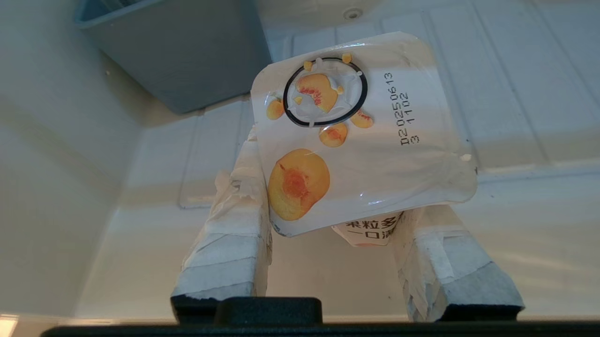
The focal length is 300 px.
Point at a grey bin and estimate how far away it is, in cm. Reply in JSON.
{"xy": [186, 45], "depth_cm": 22.2}
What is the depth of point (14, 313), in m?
0.183
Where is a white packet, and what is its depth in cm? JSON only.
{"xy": [359, 144], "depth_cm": 9.5}
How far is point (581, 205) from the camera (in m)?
0.176
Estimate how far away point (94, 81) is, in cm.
23.2
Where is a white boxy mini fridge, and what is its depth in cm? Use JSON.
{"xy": [111, 162], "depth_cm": 24.3}
